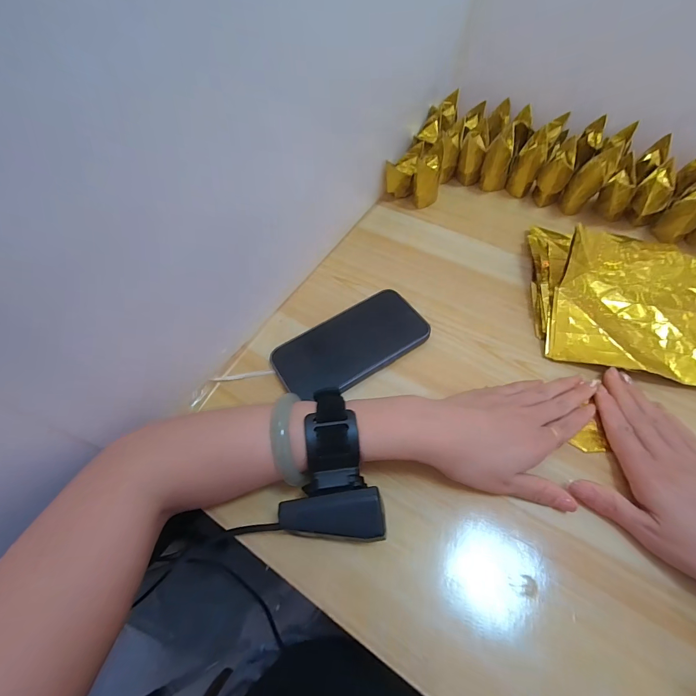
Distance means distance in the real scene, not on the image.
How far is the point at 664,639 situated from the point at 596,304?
247mm

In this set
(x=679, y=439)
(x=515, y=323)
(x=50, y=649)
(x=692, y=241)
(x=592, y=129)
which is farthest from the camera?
(x=592, y=129)

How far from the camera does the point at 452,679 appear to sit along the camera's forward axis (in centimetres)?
21.0

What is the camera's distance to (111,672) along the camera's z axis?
693mm

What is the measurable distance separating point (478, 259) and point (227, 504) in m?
0.360

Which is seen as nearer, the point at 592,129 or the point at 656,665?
the point at 656,665

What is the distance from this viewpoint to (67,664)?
14.8 cm

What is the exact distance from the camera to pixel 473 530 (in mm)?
252

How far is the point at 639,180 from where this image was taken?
0.401 m

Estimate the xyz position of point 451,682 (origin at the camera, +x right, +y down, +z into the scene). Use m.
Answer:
(0.062, 0.200, 0.209)

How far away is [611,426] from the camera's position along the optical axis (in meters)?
0.278

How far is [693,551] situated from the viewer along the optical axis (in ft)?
0.712

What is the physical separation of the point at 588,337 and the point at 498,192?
253 mm

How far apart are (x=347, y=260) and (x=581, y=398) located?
0.271 meters

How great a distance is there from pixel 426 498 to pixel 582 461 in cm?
12.7

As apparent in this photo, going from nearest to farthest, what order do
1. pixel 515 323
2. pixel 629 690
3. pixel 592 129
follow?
pixel 629 690 < pixel 515 323 < pixel 592 129

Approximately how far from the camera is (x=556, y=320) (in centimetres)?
32.7

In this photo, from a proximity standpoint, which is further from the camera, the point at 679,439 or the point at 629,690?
the point at 679,439

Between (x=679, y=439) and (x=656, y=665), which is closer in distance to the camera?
(x=656, y=665)

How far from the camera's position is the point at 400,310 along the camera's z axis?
1.149 ft

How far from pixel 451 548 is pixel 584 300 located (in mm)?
249

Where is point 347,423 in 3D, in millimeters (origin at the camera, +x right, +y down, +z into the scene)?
(-1, 50, 235)

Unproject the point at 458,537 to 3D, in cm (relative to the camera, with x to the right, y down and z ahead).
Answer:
(7.9, 13.6, 25.0)
